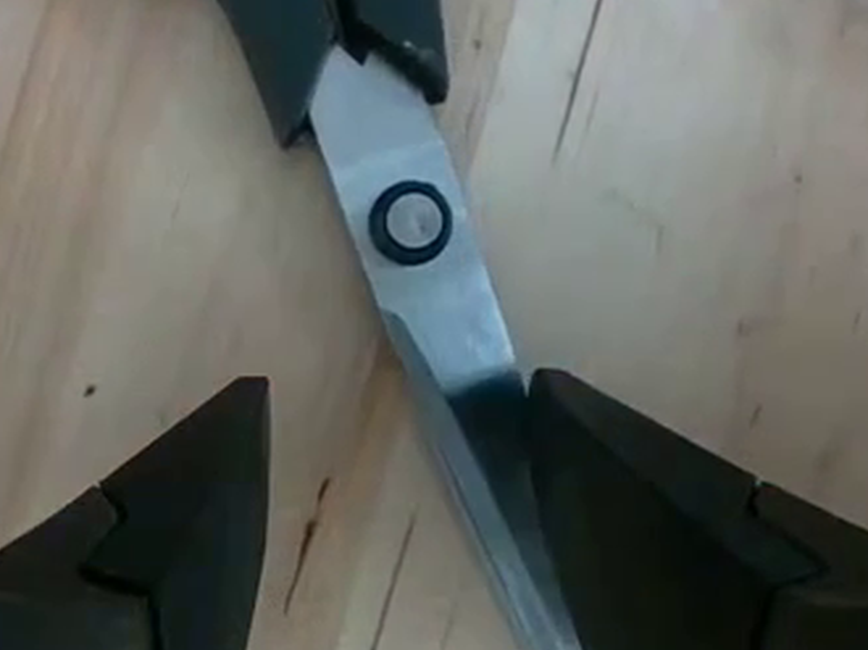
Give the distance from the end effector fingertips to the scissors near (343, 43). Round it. About 5 cm.
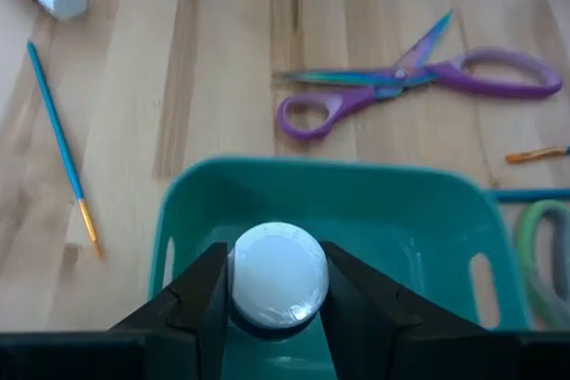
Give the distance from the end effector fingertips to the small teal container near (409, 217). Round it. About 12 cm.
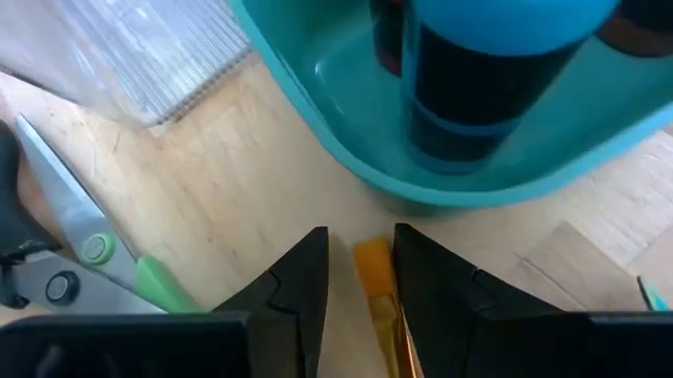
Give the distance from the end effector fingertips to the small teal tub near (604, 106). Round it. About 8 cm.
